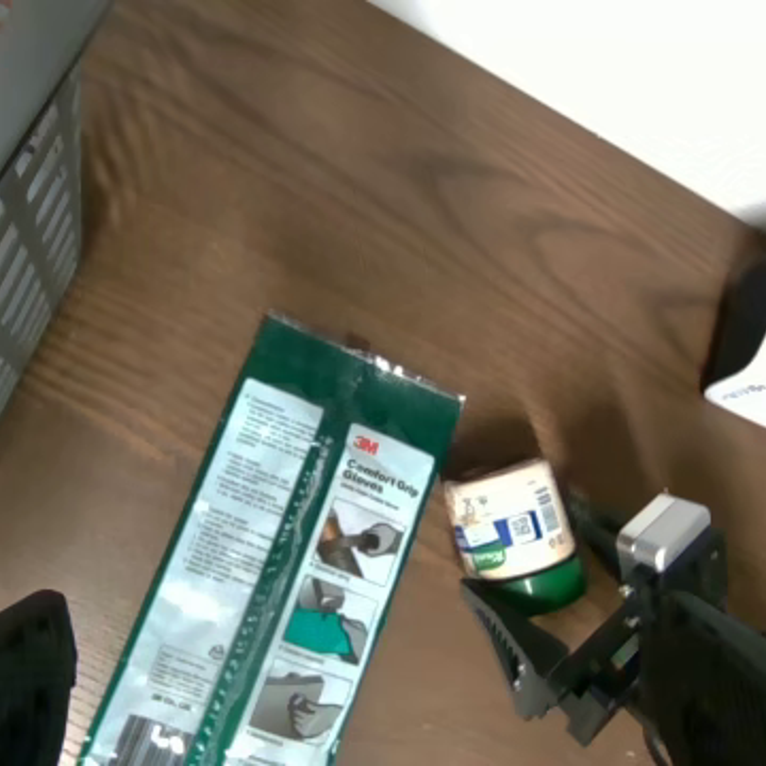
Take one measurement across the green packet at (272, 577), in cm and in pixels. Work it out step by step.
Physical size ~ 13.6 cm
Edges: (173, 536), (383, 624)
Size in the image = sqrt((383 - 173)**2 + (624 - 536)**2) = 228 px
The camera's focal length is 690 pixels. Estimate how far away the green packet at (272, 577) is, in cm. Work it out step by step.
Depth = focal length * physical size / size in the image = 690 * 13.6 / 228 = 41.2 cm
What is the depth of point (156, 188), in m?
0.434
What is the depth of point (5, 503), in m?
0.384
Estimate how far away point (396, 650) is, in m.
0.425
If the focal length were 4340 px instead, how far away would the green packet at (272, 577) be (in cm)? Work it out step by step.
Depth = focal length * physical size / size in the image = 4340 * 13.6 / 228 = 258.9 cm
